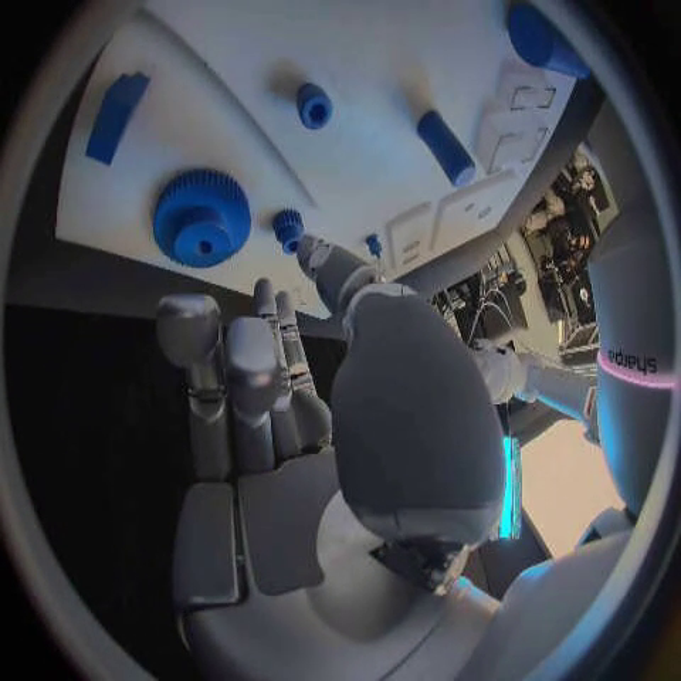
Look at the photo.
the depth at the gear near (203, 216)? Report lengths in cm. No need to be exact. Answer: 8 centimeters
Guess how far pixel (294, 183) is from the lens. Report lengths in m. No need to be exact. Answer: 0.11 meters
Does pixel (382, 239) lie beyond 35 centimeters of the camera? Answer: nope
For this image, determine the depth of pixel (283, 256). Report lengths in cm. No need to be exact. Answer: 17 centimeters
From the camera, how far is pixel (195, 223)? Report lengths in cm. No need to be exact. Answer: 8 centimeters
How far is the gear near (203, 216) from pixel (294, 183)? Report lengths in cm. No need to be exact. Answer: 6 centimeters
